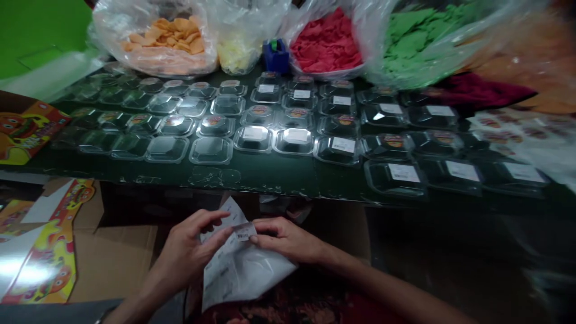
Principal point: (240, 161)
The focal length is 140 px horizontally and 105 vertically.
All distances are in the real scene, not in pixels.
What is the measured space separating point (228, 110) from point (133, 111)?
26.7 cm

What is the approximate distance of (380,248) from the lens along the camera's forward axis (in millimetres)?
815

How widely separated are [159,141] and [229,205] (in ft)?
0.852

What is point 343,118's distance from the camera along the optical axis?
0.980 ft

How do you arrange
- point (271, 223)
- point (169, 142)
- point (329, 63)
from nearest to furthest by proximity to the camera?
point (271, 223) < point (169, 142) < point (329, 63)

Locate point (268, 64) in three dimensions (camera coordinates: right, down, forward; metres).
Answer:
(0.088, -0.402, 0.438)

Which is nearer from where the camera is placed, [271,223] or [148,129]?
[271,223]

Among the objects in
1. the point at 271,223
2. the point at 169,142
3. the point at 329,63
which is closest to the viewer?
the point at 271,223

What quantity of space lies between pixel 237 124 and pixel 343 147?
9.05 inches

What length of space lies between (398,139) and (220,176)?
34.9 centimetres

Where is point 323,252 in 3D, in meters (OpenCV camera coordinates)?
(0.115, 0.165, 0.192)

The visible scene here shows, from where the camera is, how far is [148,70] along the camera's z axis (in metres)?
0.433

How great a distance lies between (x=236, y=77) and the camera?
0.486 meters

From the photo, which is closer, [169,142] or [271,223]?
[271,223]

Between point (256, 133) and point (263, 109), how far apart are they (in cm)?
9.6

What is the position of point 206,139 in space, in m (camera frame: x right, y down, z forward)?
(-0.075, -0.068, 0.318)

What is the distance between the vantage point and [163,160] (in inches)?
11.67

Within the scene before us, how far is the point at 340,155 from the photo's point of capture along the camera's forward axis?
0.279 m

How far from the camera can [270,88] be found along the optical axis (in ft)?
1.204

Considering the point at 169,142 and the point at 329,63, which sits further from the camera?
the point at 329,63

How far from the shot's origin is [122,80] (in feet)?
1.411

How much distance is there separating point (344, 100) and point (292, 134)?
0.188 m

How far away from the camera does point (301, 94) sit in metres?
0.344
